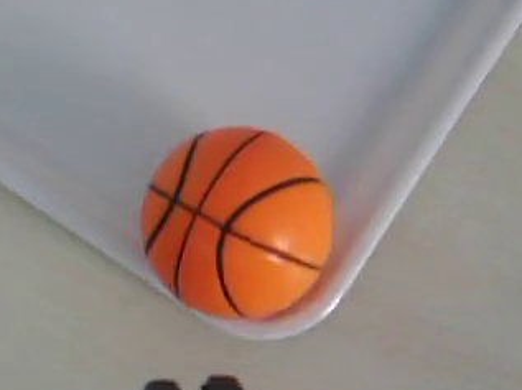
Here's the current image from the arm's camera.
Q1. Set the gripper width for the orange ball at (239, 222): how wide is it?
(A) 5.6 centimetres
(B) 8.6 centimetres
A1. (A) 5.6 centimetres

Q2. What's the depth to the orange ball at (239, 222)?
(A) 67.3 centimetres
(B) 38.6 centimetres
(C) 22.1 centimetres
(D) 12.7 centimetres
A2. (C) 22.1 centimetres

